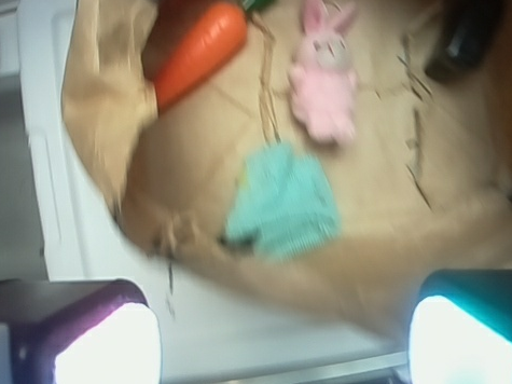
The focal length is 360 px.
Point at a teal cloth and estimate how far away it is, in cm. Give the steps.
Pixel: (281, 202)
Endpoints: (238, 187), (338, 221)
Size in pixels = sqrt((338 - 238)**2 + (221 - 187)**2) = 106 px
True size ~ 7.3 cm
Depth = focal length * true size / size in pixels = 360 * 7.3 / 106 = 24.8 cm
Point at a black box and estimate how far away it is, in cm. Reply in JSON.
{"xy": [466, 25], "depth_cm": 21.0}
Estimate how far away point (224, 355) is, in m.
0.248
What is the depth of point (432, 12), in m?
0.248
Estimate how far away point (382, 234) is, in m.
0.247
